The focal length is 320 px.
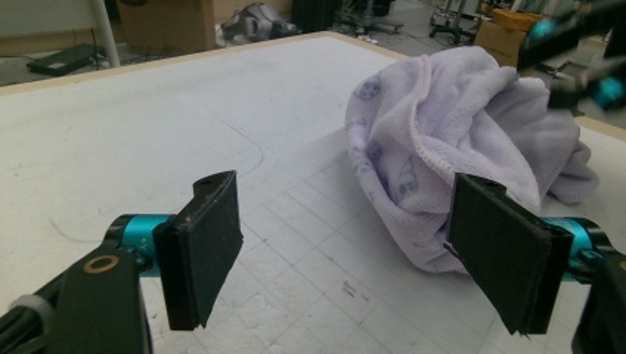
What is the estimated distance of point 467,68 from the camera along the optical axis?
8.44 inches

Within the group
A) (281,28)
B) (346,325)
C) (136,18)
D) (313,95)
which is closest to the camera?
(346,325)

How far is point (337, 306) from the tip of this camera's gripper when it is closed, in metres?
0.076

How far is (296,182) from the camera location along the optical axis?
237 millimetres

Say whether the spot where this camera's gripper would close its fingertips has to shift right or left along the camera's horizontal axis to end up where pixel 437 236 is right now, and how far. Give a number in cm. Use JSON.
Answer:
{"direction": "right", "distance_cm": 5.7}

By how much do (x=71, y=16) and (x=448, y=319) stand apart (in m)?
2.010

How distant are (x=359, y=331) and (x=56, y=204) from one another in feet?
0.634

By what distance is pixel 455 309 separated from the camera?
0.552ft

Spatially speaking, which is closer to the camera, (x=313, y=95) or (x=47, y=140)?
(x=47, y=140)

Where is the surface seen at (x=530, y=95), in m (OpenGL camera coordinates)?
(0.149, 0.056, -0.217)

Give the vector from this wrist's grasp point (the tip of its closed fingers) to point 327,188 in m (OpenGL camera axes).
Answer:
(0.000, -0.001, -0.122)

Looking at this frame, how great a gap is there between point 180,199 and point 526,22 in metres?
2.756

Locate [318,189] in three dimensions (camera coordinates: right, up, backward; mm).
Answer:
(4, -9, -233)

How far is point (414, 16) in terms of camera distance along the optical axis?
391.8 centimetres

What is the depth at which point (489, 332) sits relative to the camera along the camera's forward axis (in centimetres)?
16.0

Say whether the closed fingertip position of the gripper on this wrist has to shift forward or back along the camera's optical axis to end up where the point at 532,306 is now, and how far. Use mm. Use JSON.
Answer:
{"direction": "back", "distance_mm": 46}

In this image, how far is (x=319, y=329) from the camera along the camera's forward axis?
0.499ft

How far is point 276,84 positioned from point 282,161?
15.5cm

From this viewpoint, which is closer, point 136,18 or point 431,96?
point 431,96

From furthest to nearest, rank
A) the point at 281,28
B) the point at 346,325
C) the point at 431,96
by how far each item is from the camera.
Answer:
the point at 281,28
the point at 431,96
the point at 346,325

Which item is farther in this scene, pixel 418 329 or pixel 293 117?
pixel 293 117

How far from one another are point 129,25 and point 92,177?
2247 mm

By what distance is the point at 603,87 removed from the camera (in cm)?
17.8

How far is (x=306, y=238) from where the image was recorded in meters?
0.196

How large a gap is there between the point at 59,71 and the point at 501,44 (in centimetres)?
285.7

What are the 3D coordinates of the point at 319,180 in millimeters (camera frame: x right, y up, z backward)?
(5, -3, -241)

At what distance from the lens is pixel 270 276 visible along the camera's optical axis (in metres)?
0.172
